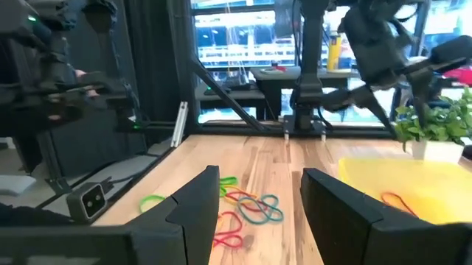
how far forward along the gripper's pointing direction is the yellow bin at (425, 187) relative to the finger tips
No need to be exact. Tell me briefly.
About 10 inches along the axis.
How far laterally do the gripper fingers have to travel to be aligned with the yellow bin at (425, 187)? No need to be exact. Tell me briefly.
About 12 inches right, I think.
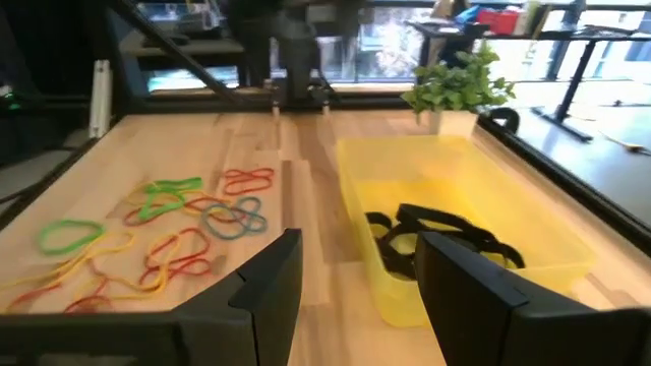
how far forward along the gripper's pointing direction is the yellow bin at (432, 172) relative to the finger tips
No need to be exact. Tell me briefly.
About 14 inches along the axis.
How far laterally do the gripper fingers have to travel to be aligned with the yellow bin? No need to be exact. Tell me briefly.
About 5 inches right, I think.
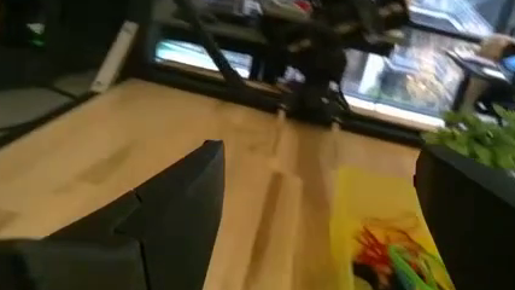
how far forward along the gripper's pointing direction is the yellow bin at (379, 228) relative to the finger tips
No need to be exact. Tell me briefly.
About 11 inches along the axis.
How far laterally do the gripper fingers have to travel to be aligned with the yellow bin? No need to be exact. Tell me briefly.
About 4 inches right, I think.
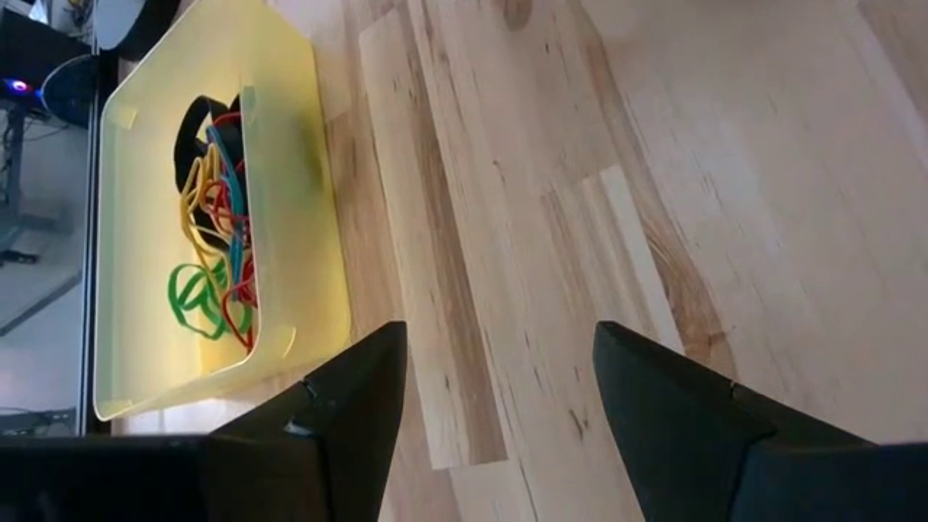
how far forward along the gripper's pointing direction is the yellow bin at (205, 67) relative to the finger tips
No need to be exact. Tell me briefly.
About 11 inches along the axis.
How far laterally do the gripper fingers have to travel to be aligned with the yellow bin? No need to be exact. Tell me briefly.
About 8 inches left, I think.
